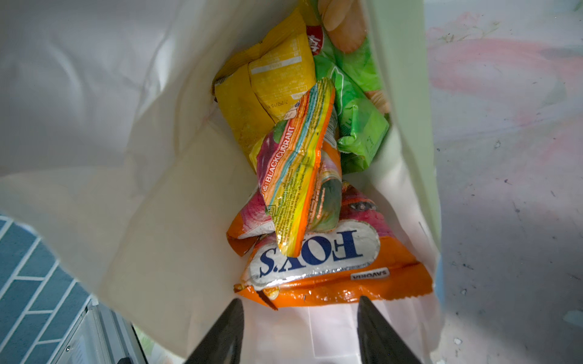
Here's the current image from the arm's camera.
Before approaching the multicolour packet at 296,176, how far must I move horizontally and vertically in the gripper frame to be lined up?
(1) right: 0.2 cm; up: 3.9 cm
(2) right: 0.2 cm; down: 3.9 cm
(1) right: 0.2 cm; up: 3.9 cm
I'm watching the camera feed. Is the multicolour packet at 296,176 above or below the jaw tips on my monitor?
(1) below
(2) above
(2) above
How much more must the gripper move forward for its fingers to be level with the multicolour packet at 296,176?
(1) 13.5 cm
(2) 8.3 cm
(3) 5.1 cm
(3) 5.1 cm
